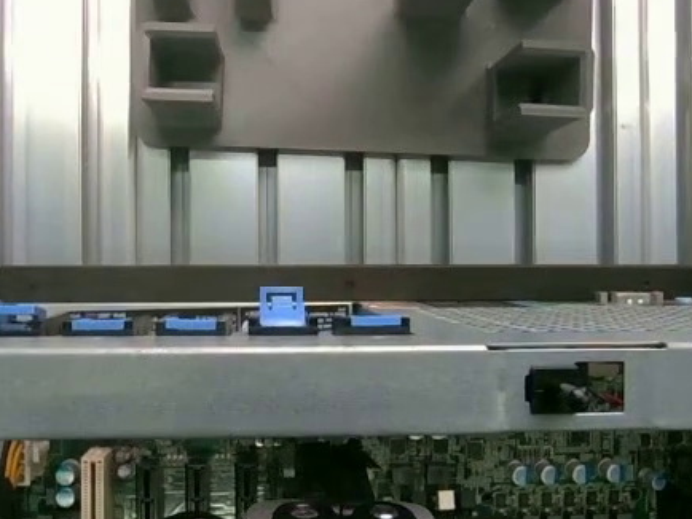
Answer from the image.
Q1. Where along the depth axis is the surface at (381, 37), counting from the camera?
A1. About 290 millimetres

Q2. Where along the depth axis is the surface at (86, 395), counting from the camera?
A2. About 111 millimetres

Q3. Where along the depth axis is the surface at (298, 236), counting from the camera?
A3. About 287 millimetres

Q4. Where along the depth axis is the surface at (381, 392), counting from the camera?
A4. About 118 millimetres

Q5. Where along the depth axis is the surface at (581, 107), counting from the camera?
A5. About 258 millimetres

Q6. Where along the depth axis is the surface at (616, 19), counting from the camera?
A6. About 309 millimetres

